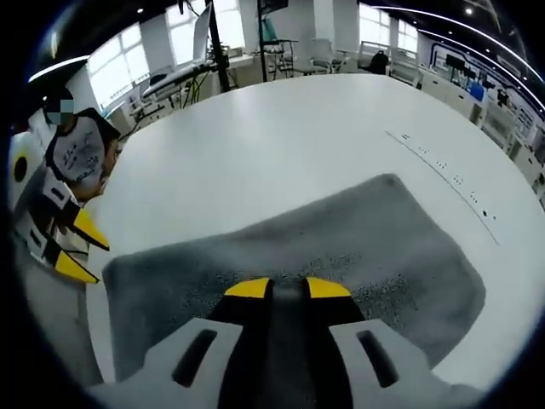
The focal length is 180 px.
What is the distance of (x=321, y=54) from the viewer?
94.82 inches

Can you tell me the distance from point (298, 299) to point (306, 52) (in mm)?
3831

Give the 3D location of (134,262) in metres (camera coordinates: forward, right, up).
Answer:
(0.139, -0.160, -0.069)

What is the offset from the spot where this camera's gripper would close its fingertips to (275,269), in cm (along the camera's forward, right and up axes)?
(0.9, -1.6, -0.1)

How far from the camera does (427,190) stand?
7.16 inches

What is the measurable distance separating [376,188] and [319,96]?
324mm

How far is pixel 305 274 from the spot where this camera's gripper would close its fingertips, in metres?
0.011

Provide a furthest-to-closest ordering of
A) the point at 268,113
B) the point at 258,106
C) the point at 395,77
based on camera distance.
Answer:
the point at 395,77
the point at 258,106
the point at 268,113

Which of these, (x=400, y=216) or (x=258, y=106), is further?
(x=258, y=106)

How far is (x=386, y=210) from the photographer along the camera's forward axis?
17.0cm

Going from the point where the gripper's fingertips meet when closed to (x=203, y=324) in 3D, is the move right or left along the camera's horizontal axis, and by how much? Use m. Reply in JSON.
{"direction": "left", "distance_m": 0.043}

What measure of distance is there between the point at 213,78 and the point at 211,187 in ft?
6.928

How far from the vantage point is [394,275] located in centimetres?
12.5

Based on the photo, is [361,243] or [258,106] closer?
[361,243]

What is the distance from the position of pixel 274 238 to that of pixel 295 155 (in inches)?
4.94

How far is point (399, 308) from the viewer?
0.105m

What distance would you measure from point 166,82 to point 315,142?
22.90 inches

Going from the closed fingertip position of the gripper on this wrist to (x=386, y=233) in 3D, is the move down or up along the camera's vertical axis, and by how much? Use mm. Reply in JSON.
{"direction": "up", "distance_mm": 21}

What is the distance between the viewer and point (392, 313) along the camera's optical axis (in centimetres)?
10.4

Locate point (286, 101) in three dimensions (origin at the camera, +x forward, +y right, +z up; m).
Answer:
(0.382, 0.011, 0.229)

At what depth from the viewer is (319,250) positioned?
151 mm

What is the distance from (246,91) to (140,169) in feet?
1.265

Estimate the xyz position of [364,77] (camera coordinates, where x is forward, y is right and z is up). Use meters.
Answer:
(0.579, 0.348, 0.513)

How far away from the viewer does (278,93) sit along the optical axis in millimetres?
435

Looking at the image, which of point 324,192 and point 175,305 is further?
point 324,192

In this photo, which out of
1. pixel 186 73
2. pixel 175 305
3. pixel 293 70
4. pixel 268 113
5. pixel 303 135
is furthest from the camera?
pixel 293 70

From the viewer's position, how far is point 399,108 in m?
0.357
